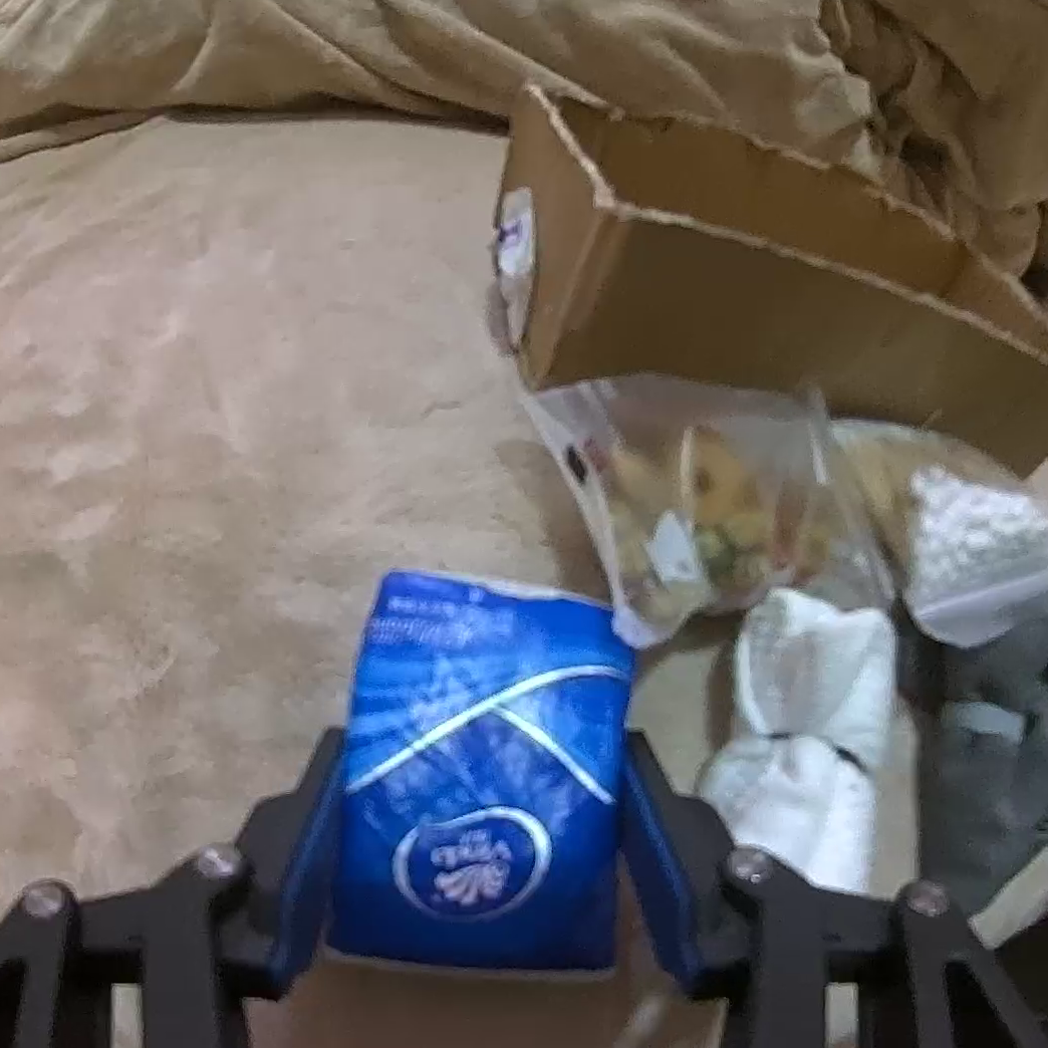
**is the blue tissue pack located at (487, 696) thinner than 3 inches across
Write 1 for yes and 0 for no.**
1

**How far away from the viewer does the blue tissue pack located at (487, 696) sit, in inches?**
Looks like 4.3 inches.

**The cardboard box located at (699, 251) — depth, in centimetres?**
Looks like 11.6 centimetres.

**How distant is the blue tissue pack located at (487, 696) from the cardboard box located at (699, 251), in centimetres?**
About 10.6 centimetres, straight-line.

